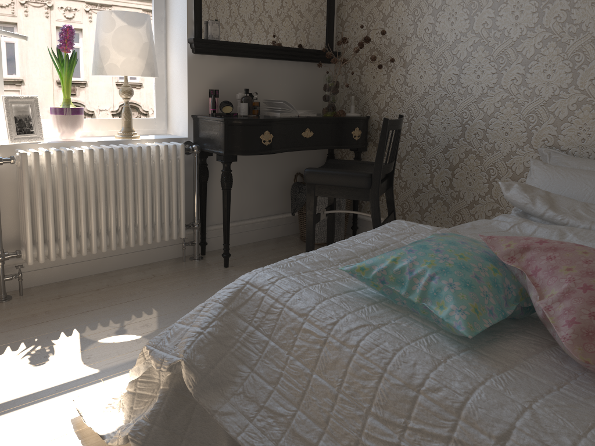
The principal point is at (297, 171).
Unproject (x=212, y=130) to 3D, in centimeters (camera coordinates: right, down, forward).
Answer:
(-46, -22, 276)

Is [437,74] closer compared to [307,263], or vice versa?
[307,263]

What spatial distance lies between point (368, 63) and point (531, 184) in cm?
145

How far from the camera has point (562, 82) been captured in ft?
7.86

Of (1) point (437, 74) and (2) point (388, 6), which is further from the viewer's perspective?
(2) point (388, 6)

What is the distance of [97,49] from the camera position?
102 inches

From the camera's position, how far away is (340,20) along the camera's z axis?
3478 mm

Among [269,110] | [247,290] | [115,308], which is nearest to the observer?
[247,290]

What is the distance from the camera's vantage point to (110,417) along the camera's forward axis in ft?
4.74

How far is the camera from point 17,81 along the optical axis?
2.56 meters

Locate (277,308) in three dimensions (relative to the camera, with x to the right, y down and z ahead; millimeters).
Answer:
(-48, 327, 1221)

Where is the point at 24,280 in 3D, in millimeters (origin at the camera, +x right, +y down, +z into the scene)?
(-1309, 524, 2456)

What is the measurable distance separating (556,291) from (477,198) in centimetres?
191

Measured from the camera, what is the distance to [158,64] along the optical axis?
3001 millimetres

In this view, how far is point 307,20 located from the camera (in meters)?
3.35

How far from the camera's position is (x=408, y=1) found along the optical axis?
304cm

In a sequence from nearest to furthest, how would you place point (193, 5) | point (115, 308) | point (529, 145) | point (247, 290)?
point (247, 290) < point (115, 308) < point (529, 145) < point (193, 5)

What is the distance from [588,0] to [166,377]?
2296 mm

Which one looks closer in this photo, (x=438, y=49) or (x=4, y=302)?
(x=4, y=302)

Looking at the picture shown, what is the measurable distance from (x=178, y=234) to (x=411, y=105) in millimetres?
1554

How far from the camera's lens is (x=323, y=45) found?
3.46m

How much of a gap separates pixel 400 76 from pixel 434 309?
2.29m

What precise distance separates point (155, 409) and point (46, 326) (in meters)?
1.10
